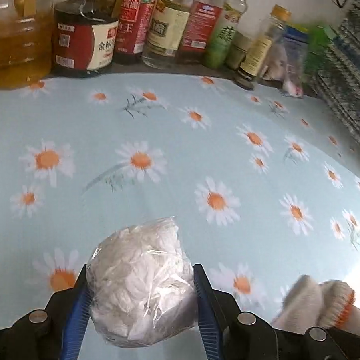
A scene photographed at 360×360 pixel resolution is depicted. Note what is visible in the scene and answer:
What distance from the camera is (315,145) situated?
466mm

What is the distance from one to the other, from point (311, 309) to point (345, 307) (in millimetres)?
30

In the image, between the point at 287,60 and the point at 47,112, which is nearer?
the point at 47,112

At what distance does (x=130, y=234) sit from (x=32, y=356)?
6.4cm

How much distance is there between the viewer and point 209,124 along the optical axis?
0.367m

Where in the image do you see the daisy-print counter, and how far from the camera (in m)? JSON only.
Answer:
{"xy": [183, 165], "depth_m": 0.299}

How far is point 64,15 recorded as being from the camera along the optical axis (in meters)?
0.258

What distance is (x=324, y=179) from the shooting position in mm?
407

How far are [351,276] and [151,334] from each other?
375mm

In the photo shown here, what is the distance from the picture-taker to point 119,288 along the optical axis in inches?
3.24

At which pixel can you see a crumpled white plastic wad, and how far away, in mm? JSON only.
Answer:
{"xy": [141, 289], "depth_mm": 82}

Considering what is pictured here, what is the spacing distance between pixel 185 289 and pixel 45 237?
0.531ft

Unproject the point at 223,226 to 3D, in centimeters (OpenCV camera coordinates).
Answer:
(4.8, 5.0, 26.8)

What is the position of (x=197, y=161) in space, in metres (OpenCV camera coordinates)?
(0.022, -0.024, 0.312)

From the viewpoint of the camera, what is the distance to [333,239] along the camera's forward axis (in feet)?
1.069

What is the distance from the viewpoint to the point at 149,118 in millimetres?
330

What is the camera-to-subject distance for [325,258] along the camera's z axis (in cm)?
29.8

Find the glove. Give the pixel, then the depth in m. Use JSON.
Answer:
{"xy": [319, 302], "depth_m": 0.140}

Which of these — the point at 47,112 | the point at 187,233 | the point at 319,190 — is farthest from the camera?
the point at 319,190

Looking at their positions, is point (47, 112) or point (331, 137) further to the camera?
point (331, 137)
